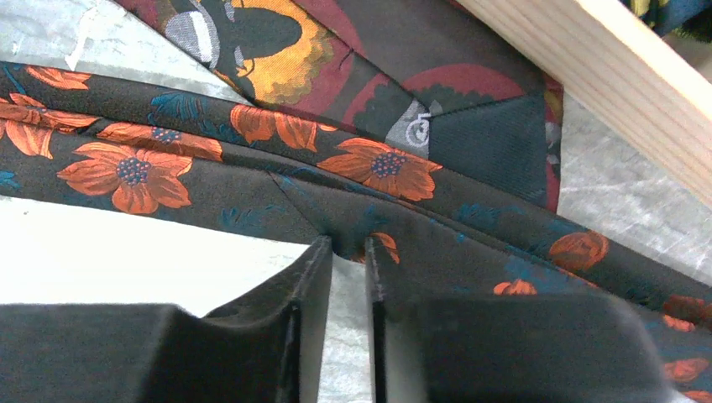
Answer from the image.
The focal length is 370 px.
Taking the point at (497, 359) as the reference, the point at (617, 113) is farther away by 10 centimetres.
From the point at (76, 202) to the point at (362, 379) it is 14 centimetres.
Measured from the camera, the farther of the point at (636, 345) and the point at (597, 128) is the point at (597, 128).
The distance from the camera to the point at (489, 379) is 3 centimetres.
